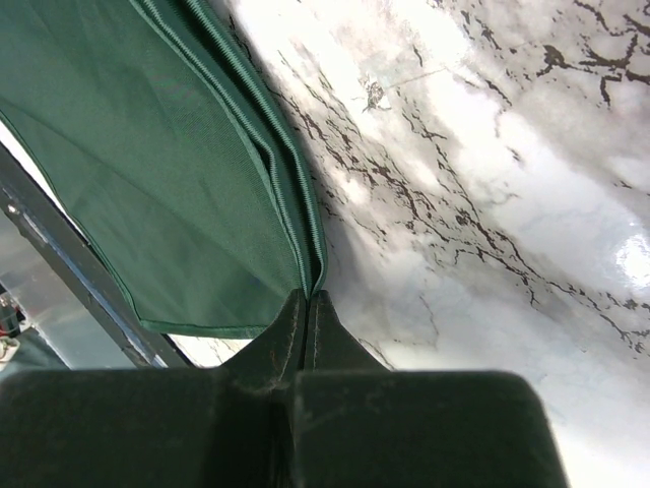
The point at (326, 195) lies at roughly 5.4in from the camera.
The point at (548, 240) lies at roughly 3.9in from the camera.
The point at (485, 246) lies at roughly 4.4in from the camera.
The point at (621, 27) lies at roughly 2.8in from the camera.
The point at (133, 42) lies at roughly 5.8in from the camera.
